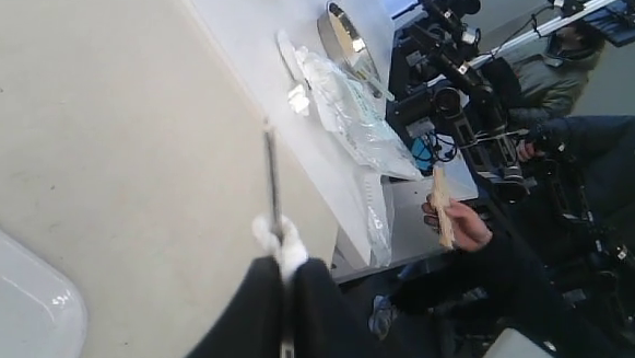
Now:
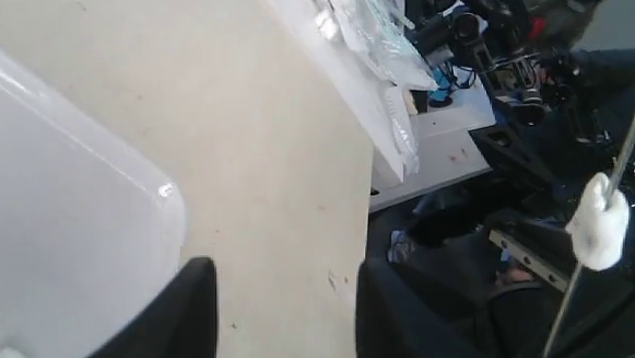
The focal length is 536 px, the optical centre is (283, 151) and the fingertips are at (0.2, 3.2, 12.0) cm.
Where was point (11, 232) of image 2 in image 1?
out of view
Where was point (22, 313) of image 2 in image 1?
out of view
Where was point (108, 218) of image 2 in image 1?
out of view
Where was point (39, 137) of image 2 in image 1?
out of view
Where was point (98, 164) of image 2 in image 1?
out of view
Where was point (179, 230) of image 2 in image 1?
[73, 348]
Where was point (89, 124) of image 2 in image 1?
out of view
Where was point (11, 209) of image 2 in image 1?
out of view
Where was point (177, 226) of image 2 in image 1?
[71, 343]
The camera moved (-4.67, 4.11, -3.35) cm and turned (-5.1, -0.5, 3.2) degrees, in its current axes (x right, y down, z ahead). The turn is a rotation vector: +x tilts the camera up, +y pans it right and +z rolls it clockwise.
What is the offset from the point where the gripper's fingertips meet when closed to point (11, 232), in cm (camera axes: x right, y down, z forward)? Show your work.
Match in image 1: out of view, so can't triangulate
Depth by eye ≈ 28.2 cm
Right of the camera ≈ -14.1 cm
Down from the camera ≈ 4.2 cm
Offset = (right, down, depth) − fingertips = (-14.1, 4.2, 28.2) − (0.2, 3.2, 12.0) = (-14.3, 1.0, 16.2) cm
Between the fingers? no
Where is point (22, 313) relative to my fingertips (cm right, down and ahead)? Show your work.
Match in image 1: out of view, so can't triangulate
Depth by eye ≈ 26.7 cm
Right of the camera ≈ -12.8 cm
Down from the camera ≈ 7.9 cm
Offset = (right, down, depth) − fingertips = (-12.8, 7.9, 26.7) − (0.2, 3.2, 12.0) = (-13.0, 4.7, 14.7) cm
Between the fingers? no
